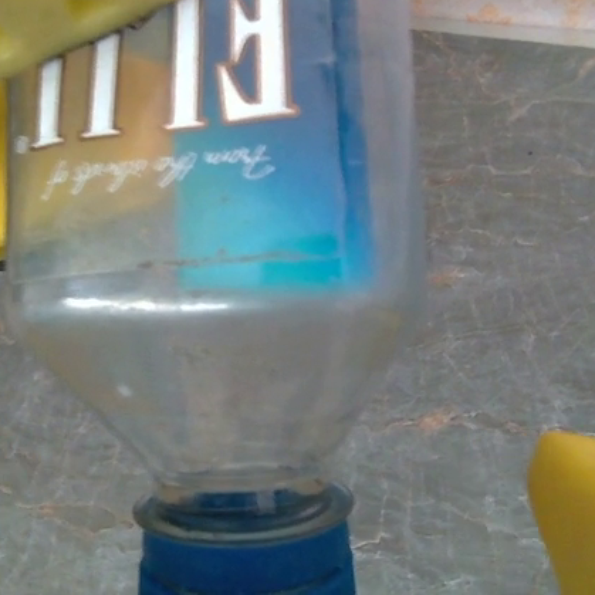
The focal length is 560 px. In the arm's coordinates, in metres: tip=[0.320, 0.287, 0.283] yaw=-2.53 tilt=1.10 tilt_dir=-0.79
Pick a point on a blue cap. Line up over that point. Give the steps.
Blue cap: at (227, 574)
Going straight down, the gripper lands at: (262, 458)
Gap right in the picture: about -0.002 m
Gap up in the picture: about -0.018 m
Picture right, in the arm's axes = (cos(yaw), sin(yaw)) = (cos(-2.53), sin(-2.53)) = (-0.819, -0.574)
Picture up, in the arm's axes = (-sin(yaw), cos(yaw)) = (0.574, -0.819)
Move = gap right * picture right + gap up * picture up = -0.002 * (-0.819, -0.574) + (-0.018) * (0.574, -0.819) = (-0.009, 0.016) m
Goal = tip + move = (0.320, 0.287) + (-0.009, 0.016) = (0.311, 0.303) m
Distance to move = sqrt((-0.009)^2 + 0.016^2) = 0.018 m
Lined up to begin with (within 0.02 m)? 0.018 < 0.02, so yes
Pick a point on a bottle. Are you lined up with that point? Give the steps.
Bottle: at (217, 210)
Going straight down, the gripper lands at: (262, 458)
Gap right in the picture: about 0.009 m (measured in the arm's xy plane; from this camera angle, the point appears left of the landing spot)
Gap up in the picture: about 0.017 m
Picture right, in the arm's axes = (cos(yaw), sin(yaw)) = (cos(-2.53), sin(-2.53)) = (-0.819, -0.574)
Picture up, in the arm's axes = (-sin(yaw), cos(yaw)) = (0.574, -0.819)
Move = gap right * picture right + gap up * picture up = 0.009 * (-0.819, -0.574) + 0.017 * (0.574, -0.819) = (0.002, -0.019) m
Goal = tip + move = (0.320, 0.287) + (0.002, -0.019) = (0.322, 0.268) m
Distance to move = sqrt(0.002^2 + (-0.019)^2) = 0.019 m
Lined up (within 0.02 m)? 0.019 < 0.02, so yes
